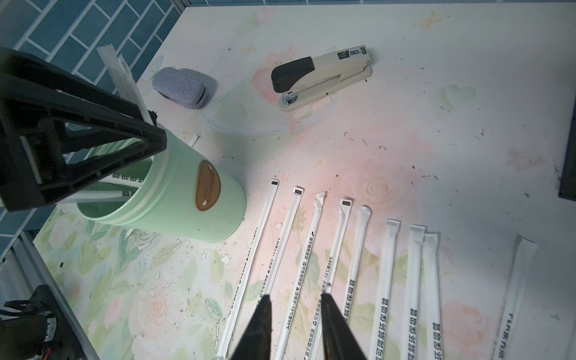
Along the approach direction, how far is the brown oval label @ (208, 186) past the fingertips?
15.3 cm

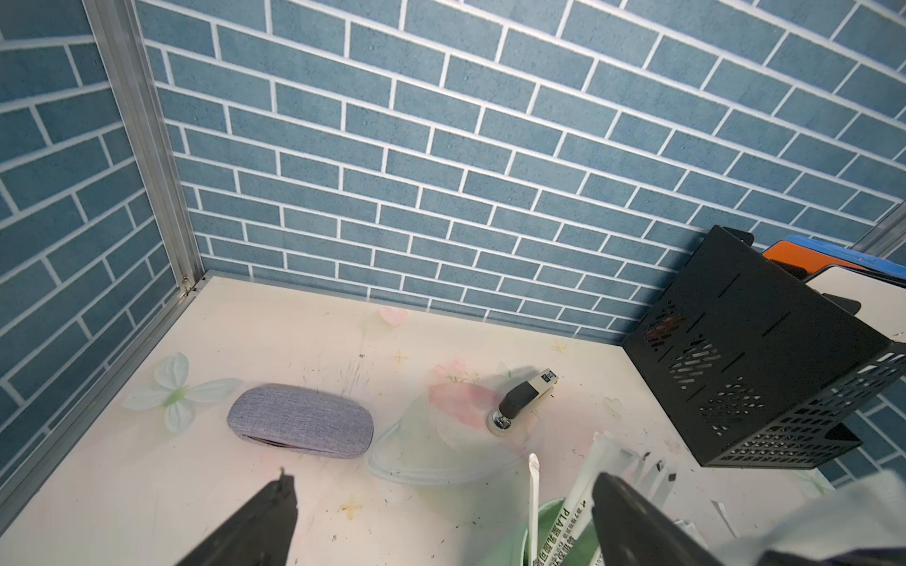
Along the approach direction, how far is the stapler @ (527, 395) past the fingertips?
28.5 cm

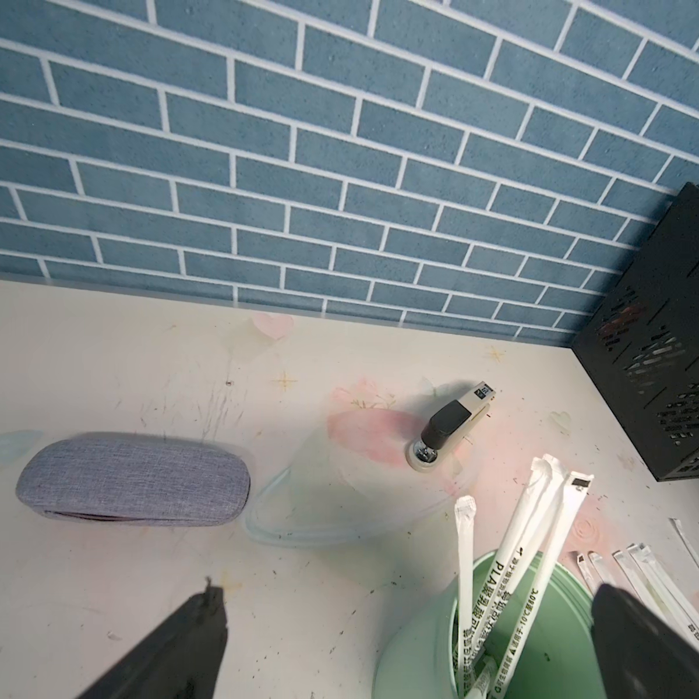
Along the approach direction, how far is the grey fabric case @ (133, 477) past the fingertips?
17.9 cm

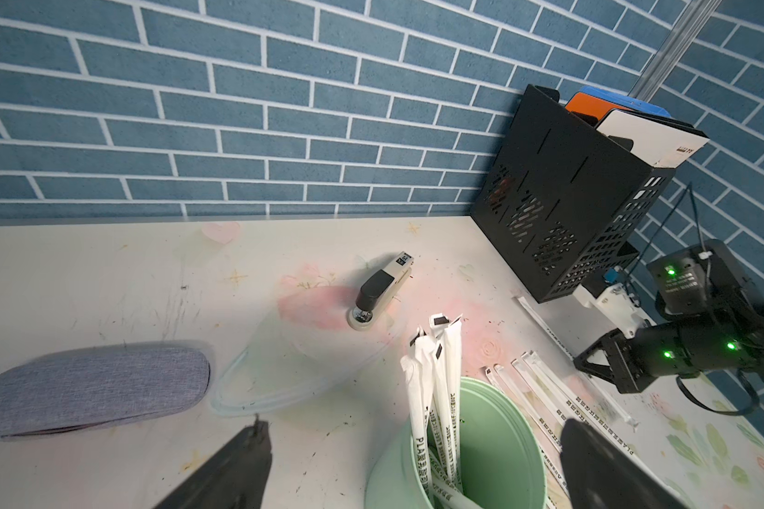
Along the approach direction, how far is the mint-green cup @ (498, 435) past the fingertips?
10.1 cm

